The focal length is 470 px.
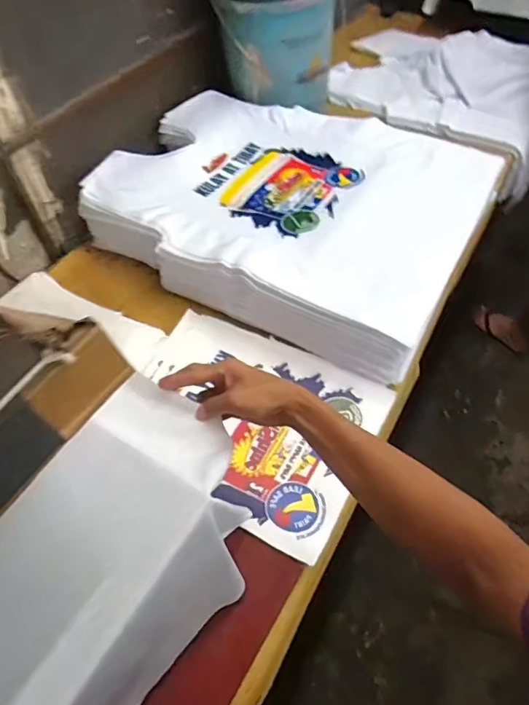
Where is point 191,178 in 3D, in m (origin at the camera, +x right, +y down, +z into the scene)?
(-0.157, -0.372, 1.010)

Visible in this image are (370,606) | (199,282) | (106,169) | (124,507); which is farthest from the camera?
(370,606)

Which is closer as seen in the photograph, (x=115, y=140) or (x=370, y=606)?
(x=115, y=140)

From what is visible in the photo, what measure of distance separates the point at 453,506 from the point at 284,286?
488 millimetres

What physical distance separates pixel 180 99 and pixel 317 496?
3.333ft

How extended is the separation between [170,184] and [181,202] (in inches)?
2.91

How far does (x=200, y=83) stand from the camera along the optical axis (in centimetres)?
121.2

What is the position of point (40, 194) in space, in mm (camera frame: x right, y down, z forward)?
(-459, -325, 966)

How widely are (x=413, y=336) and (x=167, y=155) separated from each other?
0.669 metres

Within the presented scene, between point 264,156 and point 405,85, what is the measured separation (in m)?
0.639

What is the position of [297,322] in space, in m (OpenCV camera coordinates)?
(0.057, -0.052, 0.809)

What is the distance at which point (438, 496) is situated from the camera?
41.1 cm

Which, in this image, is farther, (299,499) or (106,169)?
(106,169)

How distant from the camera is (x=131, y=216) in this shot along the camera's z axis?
2.955 feet

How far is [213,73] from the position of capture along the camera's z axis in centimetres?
120.2

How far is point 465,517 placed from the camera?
1.286 feet

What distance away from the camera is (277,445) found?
2.461 ft

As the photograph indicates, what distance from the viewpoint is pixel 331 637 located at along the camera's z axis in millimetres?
1247

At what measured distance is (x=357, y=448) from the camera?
46.6cm

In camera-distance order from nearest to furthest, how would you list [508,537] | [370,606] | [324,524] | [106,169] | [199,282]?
[508,537] → [324,524] → [199,282] → [106,169] → [370,606]

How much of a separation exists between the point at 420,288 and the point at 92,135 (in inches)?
29.88

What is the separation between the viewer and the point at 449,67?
135.5 centimetres

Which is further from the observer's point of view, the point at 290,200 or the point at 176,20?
the point at 176,20
